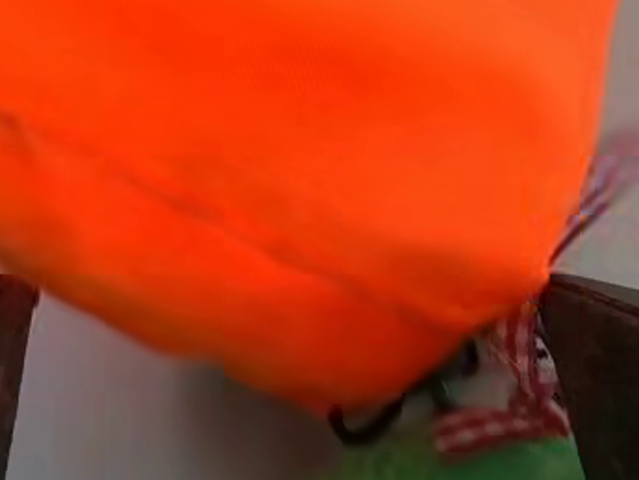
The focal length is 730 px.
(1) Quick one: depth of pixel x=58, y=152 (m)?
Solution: 0.072
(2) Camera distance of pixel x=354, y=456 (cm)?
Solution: 11.5
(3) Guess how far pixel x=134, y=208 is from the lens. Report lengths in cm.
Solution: 7.5
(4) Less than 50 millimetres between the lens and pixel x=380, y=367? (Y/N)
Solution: N.
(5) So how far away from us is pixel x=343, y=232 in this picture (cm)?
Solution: 8.3
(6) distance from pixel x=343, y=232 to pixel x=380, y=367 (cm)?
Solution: 1.8
